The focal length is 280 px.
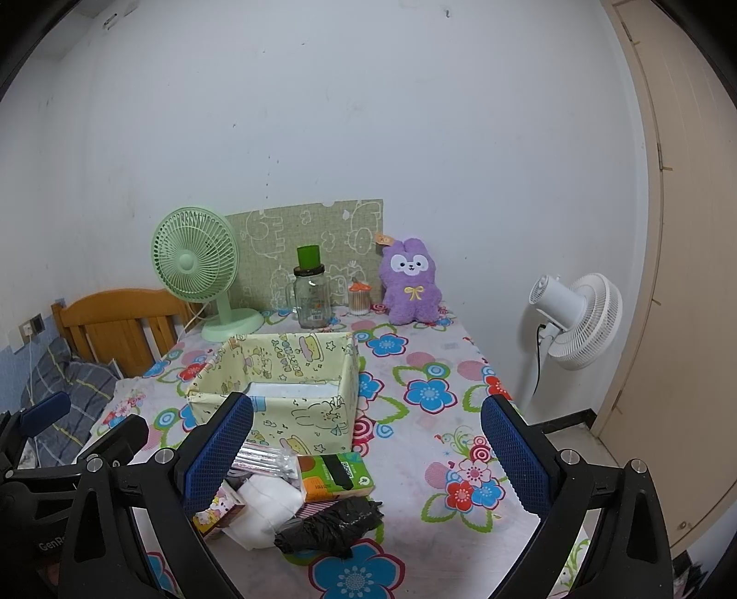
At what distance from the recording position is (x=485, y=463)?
282 mm

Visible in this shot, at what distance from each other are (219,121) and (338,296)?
61.4 cm

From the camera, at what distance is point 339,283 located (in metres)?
0.766

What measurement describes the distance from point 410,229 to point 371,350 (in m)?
0.352

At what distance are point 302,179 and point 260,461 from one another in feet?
2.105

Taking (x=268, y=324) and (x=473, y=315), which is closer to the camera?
(x=268, y=324)

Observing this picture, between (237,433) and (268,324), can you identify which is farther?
(268,324)

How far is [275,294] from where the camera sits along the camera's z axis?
30.36 inches

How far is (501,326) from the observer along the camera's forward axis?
0.829 m

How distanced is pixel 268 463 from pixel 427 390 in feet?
0.855

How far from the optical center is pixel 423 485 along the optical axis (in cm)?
26.8

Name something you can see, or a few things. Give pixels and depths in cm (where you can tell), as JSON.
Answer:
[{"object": "crumpled black plastic bag", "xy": [332, 523], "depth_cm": 20.8}, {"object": "beige door", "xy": [682, 277]}, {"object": "white standing fan", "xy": [576, 318], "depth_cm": 60.4}]

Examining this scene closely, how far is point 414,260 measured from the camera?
663 mm

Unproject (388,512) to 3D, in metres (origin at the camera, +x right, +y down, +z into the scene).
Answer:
(0.022, 0.201, 0.239)

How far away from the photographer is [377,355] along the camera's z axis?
529 millimetres

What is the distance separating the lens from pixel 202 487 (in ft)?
0.208

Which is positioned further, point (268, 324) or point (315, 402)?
point (268, 324)

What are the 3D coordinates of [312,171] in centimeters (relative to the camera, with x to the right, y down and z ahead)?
(-13.7, -36.7, 64.6)
